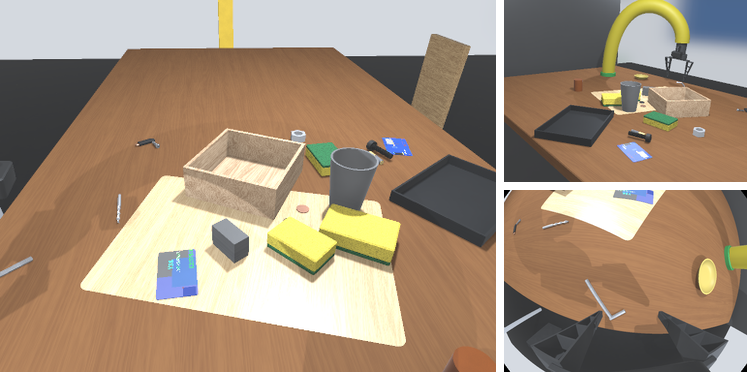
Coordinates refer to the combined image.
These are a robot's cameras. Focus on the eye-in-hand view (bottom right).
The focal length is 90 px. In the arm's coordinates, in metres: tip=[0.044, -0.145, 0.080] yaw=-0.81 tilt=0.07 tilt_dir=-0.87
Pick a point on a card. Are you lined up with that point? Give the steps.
Card: at (635, 195)
Where the gripper would land: (629, 309)
Offset right in the image ~ 0.010 m
Offset up in the image ~ 0.236 m
Image right, in the arm's axes = (cos(yaw), sin(yaw)) = (cos(-0.81), sin(-0.81)) = (0.689, -0.724)
Image up, in the arm's axes = (-sin(yaw), cos(yaw)) = (0.724, 0.689)
Move = offset right * image right + offset up * image up = 0.010 * (0.689, -0.724) + 0.236 * (0.724, 0.689) = (0.178, 0.155) m
New position = tip + move = (0.044, -0.145) + (0.178, 0.155) = (0.222, 0.010) m
Distance to move = sqrt(0.178**2 + 0.155**2) = 0.236 m
Lined up (within 0.02 m)? 0.236 >= 0.02, so no
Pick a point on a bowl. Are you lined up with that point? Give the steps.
Bowl: at (706, 276)
Where the gripper would land: (629, 309)
Offset right in the image ~ 0.192 m
Offset up in the image ~ 0.066 m
Image right, in the arm's axes = (cos(yaw), sin(yaw)) = (cos(-0.81), sin(-0.81)) = (0.689, -0.724)
Image up, in the arm's axes = (-sin(yaw), cos(yaw)) = (0.724, 0.689)
Move = offset right * image right + offset up * image up = 0.192 * (0.689, -0.724) + 0.066 * (0.724, 0.689) = (0.180, -0.094) m
New position = tip + move = (0.044, -0.145) + (0.180, -0.094) = (0.224, -0.239) m
Distance to move = sqrt(0.180**2 + (-0.094)**2) = 0.203 m
Lined up (within 0.02 m)? 0.203 >= 0.02, so no
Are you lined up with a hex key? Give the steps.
Hex key: at (601, 303)
Where the gripper would land: (629, 309)
Offset right in the image ~ -0.048 m
Offset up in the image ~ 0.013 m
Image right, in the arm's axes = (cos(yaw), sin(yaw)) = (cos(-0.81), sin(-0.81)) = (0.689, -0.724)
Image up, in the arm's axes = (-sin(yaw), cos(yaw)) = (0.724, 0.689)
Move = offset right * image right + offset up * image up = -0.048 * (0.689, -0.724) + 0.013 * (0.724, 0.689) = (-0.024, 0.044) m
New position = tip + move = (0.044, -0.145) + (-0.024, 0.044) = (0.020, -0.101) m
Distance to move = sqrt((-0.024)**2 + 0.044**2) = 0.050 m
Lined up (within 0.02 m)? 0.050 >= 0.02, so no
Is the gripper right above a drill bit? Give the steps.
Drill bit: at (555, 224)
Where the gripper would land: (629, 309)
Offset right in the image ~ -0.161 m
Offset up in the image ~ 0.171 m
Image right, in the arm's axes = (cos(yaw), sin(yaw)) = (cos(-0.81), sin(-0.81)) = (0.689, -0.724)
Image up, in the arm's axes = (-sin(yaw), cos(yaw)) = (0.724, 0.689)
Move = offset right * image right + offset up * image up = -0.161 * (0.689, -0.724) + 0.171 * (0.724, 0.689) = (0.013, 0.234) m
New position = tip + move = (0.044, -0.145) + (0.013, 0.234) = (0.057, 0.089) m
Distance to move = sqrt(0.013**2 + 0.234**2) = 0.234 m
Lined up (within 0.02 m)? 0.234 >= 0.02, so no
